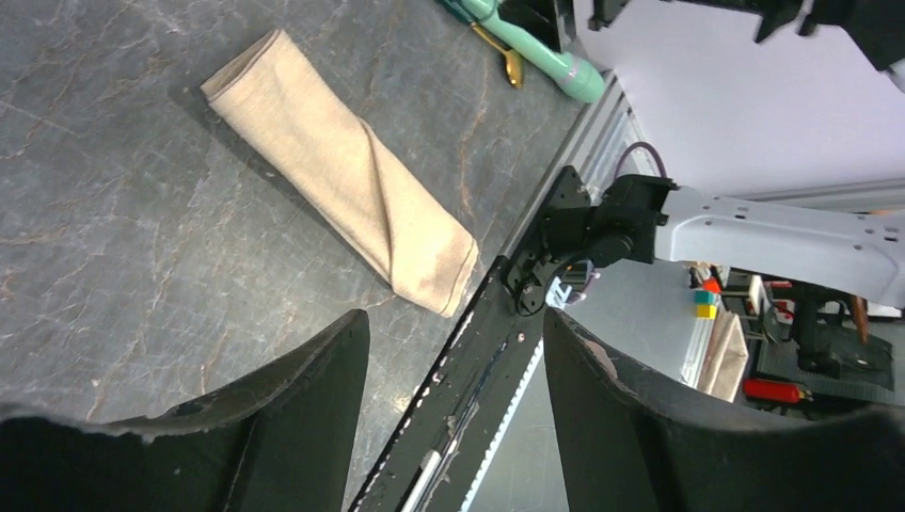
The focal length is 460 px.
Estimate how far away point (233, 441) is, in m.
0.059
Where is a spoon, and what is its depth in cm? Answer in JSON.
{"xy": [513, 59], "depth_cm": 51.9}
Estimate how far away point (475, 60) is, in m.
0.493
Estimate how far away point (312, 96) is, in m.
0.345
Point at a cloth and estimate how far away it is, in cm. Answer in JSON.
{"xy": [268, 93], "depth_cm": 30.7}
